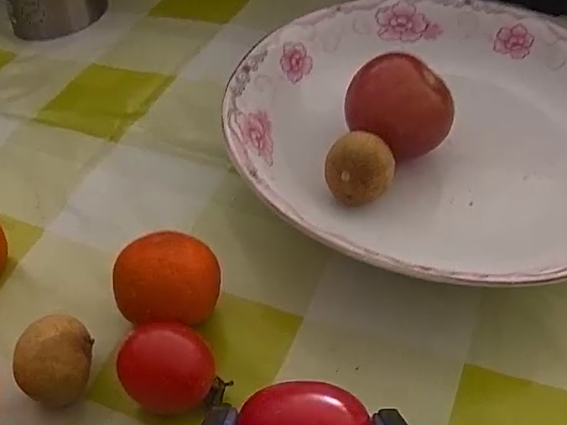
Suppose the picture is reflected across a vertical line. Would the brown longan then sit to the right or left of the round tomato seen at (163, 367)?
[A] left [B] right
A
The red apple should sit in the middle of the final image. Trimming is not allowed, only adding canvas: which side, right or left?
[A] left [B] right
B
So that the arms' paths don't cross, which object should the left-hand arm in the image handle, the red apple or the round tomato seen at (163, 367)?
[A] the round tomato [B] the red apple
A
